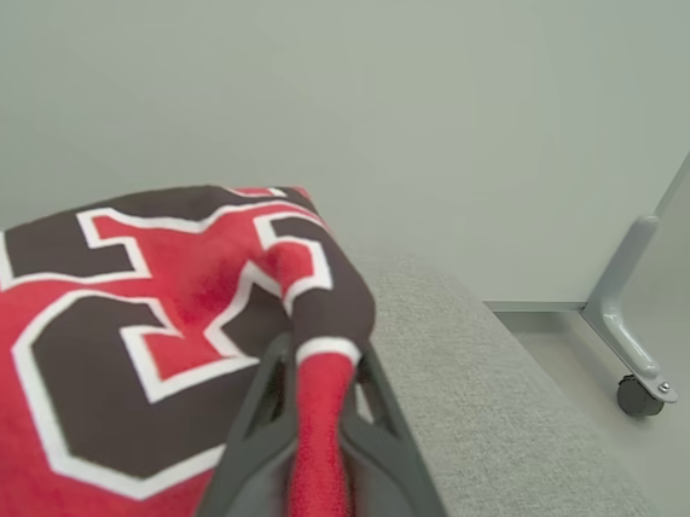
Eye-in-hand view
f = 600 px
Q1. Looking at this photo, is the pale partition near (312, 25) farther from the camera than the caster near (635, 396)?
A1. nope

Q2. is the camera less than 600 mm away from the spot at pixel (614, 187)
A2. nope

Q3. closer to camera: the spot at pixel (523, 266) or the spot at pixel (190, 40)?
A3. the spot at pixel (190, 40)

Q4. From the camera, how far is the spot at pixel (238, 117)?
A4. around 649 mm

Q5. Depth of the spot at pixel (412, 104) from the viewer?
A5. around 704 mm

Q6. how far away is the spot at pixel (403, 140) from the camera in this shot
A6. around 725 mm

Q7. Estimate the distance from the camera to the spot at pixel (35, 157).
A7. around 603 mm

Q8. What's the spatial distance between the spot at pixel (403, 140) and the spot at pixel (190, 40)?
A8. around 269 mm

